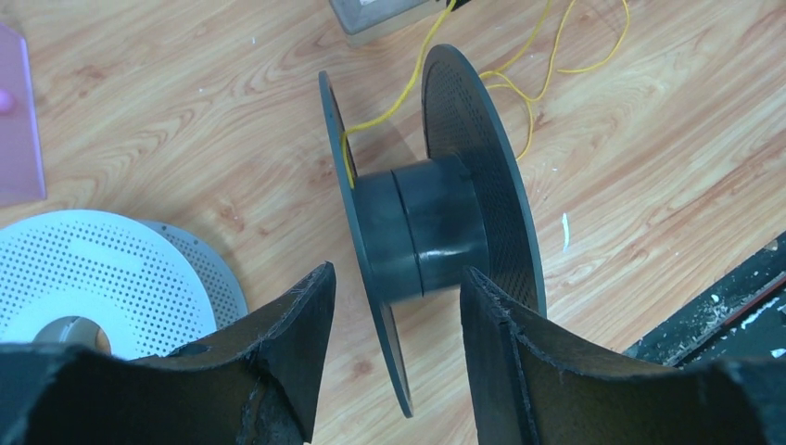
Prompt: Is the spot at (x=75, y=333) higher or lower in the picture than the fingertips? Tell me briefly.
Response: The spot at (x=75, y=333) is lower in the picture.

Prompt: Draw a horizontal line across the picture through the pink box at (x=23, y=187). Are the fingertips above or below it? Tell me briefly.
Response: In the picture, the fingertips are below the pink box at (x=23, y=187).

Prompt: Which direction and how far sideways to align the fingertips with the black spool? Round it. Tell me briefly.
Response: Estimate: 2 cm to the right.

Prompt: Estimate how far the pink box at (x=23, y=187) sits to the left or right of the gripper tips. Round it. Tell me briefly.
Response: From here, 30 cm to the left.

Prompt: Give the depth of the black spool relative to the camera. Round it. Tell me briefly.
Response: Its depth is about 21 cm.

